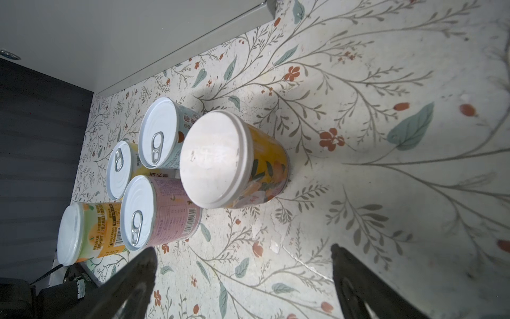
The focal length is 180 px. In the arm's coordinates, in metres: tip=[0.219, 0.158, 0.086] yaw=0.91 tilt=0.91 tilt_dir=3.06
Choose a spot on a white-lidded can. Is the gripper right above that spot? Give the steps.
White-lidded can: at (215, 160)
Spot straight below the gripper: (294, 237)
Offset right in the picture ≈ -0.021 m
Offset up in the picture ≈ 0.052 m
Picture right, in the arm's axes = (cos(yaw), sin(yaw)) = (cos(0.91), sin(0.91)) = (0.614, 0.790)
Picture up, in the arm's axes = (-sin(yaw), cos(yaw)) = (-0.790, 0.614)
Move = offset right × picture right + offset up × picture up = -0.021 × (0.614, 0.790) + 0.052 × (-0.790, 0.614) = (-0.054, 0.015) m
New position = tip + move = (0.219, 0.158) + (-0.054, 0.015) = (0.165, 0.173) m
Distance to move = √((-0.054)² + 0.015²) = 0.056 m
Lined up (within 0.02 m)? 0.056 ≥ 0.02, so no
